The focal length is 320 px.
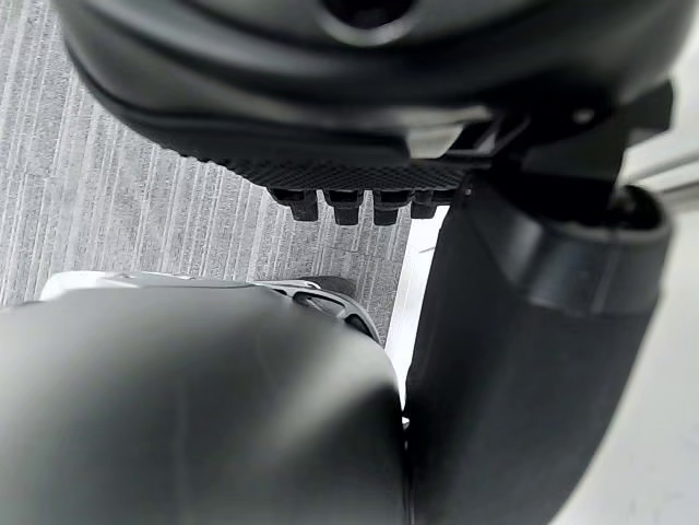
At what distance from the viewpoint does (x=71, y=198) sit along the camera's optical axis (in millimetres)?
578

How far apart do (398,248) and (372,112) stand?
58.1 cm

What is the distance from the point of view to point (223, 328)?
0.230ft

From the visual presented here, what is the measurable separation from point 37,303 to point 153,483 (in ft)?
0.19

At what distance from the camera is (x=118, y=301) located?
0.07 meters

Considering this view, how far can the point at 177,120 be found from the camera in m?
0.05

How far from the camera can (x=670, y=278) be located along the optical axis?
0.459 ft

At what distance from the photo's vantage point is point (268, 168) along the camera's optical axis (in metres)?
0.07

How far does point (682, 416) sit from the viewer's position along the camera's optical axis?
0.397ft

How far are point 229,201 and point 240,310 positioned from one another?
586 millimetres

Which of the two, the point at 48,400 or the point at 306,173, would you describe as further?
the point at 306,173

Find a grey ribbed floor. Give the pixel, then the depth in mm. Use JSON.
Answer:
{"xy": [121, 209], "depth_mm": 585}

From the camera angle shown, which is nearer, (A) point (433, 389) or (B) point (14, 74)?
(A) point (433, 389)

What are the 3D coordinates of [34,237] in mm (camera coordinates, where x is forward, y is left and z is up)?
(575, 592, 73)

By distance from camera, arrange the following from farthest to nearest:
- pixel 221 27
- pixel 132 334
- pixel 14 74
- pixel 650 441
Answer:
pixel 14 74, pixel 650 441, pixel 132 334, pixel 221 27

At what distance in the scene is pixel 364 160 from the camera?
0.203 feet

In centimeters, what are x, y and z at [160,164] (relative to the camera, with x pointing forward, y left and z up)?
(58.8, 37.0, 20.6)

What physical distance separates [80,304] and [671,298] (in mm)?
201
